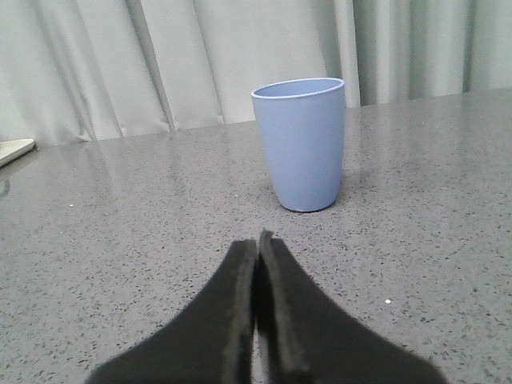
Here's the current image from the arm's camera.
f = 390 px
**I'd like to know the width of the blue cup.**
The blue cup: about 6.7 centimeters.

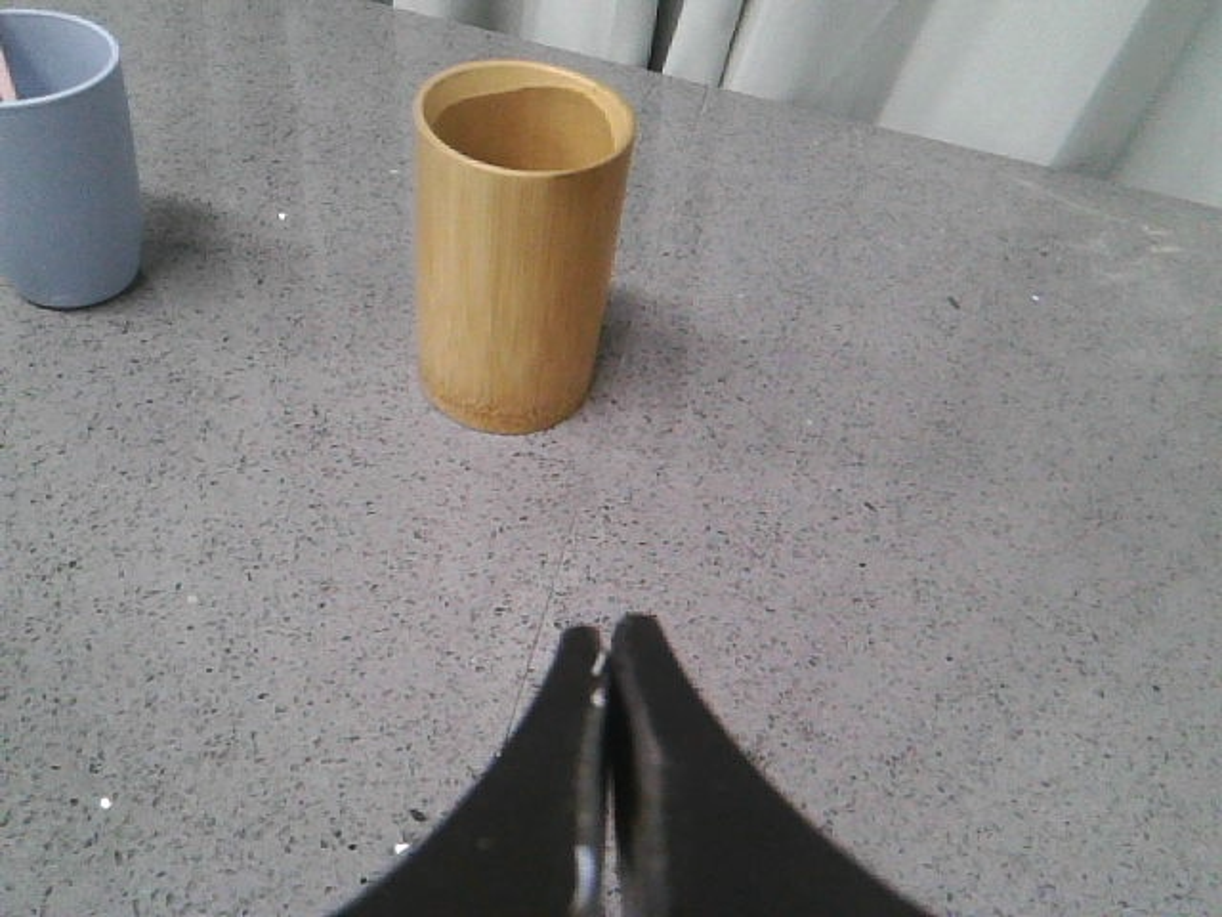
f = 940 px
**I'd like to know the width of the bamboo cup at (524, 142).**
The bamboo cup at (524, 142): about 7.6 centimeters.

